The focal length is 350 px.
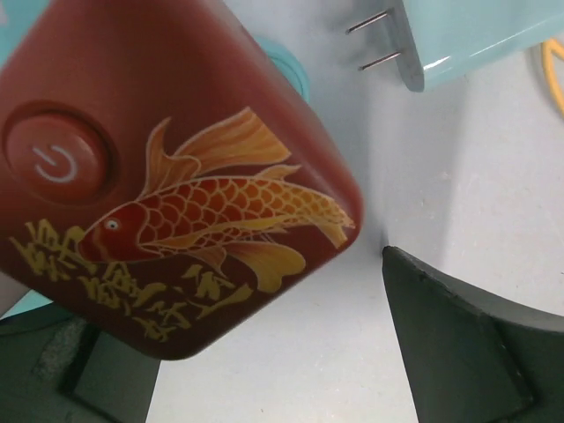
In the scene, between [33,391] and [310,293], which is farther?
[310,293]

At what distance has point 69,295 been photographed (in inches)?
2.52

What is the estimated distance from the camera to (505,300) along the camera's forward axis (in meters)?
0.09

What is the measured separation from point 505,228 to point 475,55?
8.0cm

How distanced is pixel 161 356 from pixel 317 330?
0.11 meters

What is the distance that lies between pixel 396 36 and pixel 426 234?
8.1cm

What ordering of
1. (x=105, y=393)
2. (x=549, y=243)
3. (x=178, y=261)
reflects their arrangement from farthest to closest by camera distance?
1. (x=549, y=243)
2. (x=105, y=393)
3. (x=178, y=261)

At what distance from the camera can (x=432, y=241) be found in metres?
0.15

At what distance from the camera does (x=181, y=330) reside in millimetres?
68

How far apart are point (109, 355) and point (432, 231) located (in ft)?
0.42

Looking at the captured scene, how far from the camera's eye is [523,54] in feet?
0.41

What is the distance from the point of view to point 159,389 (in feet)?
0.62

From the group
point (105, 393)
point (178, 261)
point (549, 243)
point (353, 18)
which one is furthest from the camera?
point (549, 243)

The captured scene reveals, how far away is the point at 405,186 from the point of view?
5.63 inches

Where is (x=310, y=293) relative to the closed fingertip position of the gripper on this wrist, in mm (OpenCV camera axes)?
(14, 20, 14)

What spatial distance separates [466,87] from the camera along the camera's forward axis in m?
0.13

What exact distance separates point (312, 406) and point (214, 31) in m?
0.19

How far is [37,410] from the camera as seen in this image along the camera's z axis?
0.07m

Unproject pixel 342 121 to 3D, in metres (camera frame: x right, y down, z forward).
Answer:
(0.023, -0.037, 0.136)

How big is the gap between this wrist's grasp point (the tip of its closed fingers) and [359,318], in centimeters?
5.3

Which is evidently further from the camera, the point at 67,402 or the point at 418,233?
the point at 418,233

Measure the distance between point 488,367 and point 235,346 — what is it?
0.13 metres

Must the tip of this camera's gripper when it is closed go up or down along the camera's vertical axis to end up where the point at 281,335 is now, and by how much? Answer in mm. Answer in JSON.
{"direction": "down", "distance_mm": 43}

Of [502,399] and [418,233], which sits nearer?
[502,399]

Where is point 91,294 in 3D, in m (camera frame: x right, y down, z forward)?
(-0.036, 0.015, 0.063)

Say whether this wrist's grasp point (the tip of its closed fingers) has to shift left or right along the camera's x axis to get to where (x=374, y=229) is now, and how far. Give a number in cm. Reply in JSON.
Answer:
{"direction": "right", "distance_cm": 4.1}

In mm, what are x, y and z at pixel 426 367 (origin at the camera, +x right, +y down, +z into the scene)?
(43, 46, 103)
